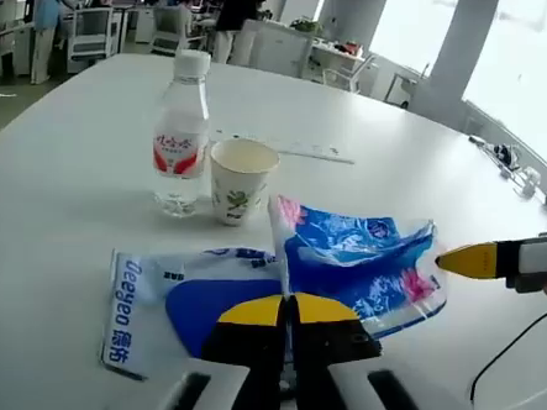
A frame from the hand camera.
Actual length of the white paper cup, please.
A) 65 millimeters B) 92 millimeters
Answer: B
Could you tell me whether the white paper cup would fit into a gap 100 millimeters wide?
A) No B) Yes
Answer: B
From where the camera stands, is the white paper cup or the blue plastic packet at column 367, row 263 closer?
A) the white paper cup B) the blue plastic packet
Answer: B
